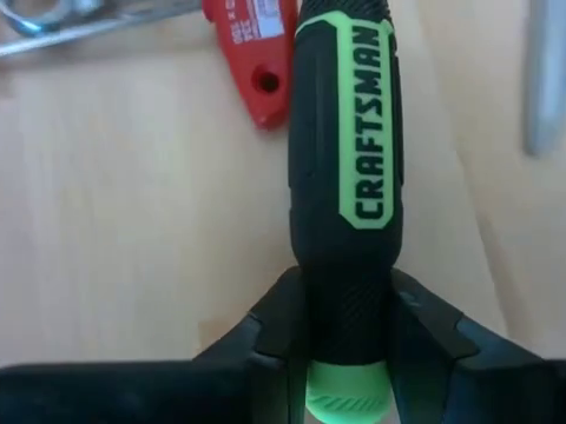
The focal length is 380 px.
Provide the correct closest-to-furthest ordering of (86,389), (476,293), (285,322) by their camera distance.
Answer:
(86,389)
(285,322)
(476,293)

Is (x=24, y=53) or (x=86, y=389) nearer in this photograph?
(x=86, y=389)

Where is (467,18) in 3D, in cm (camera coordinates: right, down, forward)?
(6.0, -6.3, 12.0)

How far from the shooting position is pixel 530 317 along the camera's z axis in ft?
0.345

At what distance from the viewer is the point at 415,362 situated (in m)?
0.073

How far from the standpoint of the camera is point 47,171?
0.391ft

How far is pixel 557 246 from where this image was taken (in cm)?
10.8

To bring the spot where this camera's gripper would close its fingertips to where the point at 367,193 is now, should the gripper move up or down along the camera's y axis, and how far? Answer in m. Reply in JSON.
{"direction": "up", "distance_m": 0.024}

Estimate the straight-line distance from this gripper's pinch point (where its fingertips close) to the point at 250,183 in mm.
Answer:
40

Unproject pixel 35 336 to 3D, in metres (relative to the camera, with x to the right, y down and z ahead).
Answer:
(-0.070, 0.035, 0.112)

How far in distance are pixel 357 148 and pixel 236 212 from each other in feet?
0.150

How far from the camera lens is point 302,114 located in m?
0.087

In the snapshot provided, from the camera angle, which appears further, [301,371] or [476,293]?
[476,293]

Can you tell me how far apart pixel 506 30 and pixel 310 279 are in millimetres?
105

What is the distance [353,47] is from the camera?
0.084 meters

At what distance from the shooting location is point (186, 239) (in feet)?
0.373

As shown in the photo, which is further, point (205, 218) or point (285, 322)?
point (205, 218)

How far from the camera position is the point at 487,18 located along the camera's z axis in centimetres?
12.0

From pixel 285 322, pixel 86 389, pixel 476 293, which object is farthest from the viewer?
pixel 476 293

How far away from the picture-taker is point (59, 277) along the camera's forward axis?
0.374 ft

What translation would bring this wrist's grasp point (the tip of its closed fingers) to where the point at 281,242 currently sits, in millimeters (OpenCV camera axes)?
(-18, -11, 4)

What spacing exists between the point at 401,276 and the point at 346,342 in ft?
0.079

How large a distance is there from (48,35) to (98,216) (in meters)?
0.058

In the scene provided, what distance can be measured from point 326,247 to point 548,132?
8.6 cm

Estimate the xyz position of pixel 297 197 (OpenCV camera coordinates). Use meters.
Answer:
(0.004, -0.003, 0.088)

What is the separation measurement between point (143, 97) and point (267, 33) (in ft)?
0.145

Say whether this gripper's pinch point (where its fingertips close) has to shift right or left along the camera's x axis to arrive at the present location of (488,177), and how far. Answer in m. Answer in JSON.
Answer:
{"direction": "right", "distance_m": 0.045}
